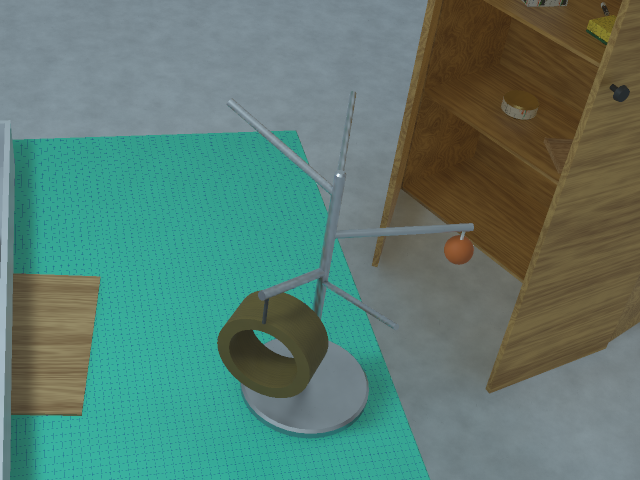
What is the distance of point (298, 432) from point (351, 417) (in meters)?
0.062

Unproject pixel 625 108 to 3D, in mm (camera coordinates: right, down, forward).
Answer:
(507, -218, 1590)

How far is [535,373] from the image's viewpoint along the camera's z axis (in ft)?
6.686

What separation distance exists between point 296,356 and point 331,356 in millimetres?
175

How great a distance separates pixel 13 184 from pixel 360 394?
55.3 cm

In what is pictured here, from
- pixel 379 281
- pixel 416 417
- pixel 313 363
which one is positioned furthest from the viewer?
pixel 379 281

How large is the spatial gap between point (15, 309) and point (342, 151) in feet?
1.458

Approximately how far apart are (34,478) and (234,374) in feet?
0.728

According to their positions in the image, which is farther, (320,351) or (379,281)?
(379,281)

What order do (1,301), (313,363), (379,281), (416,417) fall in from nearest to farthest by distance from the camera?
(313,363), (1,301), (416,417), (379,281)

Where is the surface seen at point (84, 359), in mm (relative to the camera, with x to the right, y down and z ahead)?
(-264, 134, 1074)

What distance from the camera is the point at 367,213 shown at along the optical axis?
2407 mm

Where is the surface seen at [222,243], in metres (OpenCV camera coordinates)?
(-0.128, 0.005, 1.258)

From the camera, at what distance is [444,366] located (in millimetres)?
2037

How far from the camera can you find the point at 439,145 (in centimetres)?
249.9

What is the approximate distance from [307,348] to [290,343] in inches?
0.75

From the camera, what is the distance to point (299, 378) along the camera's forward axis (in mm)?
956

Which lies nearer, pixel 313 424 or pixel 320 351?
pixel 320 351

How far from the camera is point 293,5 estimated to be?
3226 mm

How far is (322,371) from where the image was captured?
1.089 metres

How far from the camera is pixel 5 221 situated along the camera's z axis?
1.126 m

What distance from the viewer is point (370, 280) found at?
2.217 meters

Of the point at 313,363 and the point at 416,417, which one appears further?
the point at 416,417
